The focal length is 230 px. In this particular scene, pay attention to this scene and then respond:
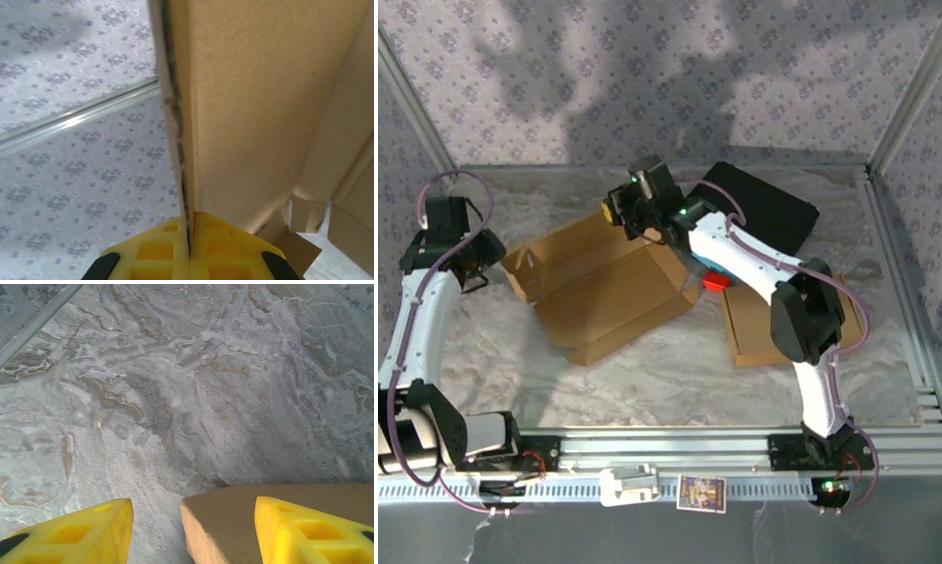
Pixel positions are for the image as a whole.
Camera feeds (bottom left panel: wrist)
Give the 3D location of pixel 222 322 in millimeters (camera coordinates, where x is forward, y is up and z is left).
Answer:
(325, 146, -46)

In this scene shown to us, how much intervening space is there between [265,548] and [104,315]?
307 millimetres

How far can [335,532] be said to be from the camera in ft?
0.214

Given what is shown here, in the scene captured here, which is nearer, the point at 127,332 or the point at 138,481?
the point at 138,481

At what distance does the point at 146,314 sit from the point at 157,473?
0.676 feet

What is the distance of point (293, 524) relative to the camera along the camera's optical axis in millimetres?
67

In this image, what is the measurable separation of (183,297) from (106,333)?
0.118 metres

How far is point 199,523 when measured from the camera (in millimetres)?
188

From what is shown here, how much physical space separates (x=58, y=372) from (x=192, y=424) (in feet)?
0.560

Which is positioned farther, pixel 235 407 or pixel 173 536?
pixel 235 407

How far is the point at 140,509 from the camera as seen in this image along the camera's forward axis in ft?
0.863

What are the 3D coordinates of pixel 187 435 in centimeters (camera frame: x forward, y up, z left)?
(28.8, -1.4, 0.3)

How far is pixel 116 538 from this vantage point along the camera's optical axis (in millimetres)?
75

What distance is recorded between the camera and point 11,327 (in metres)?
0.263

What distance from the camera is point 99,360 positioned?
0.278 meters

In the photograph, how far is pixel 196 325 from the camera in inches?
12.38

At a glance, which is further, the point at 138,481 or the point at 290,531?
the point at 138,481
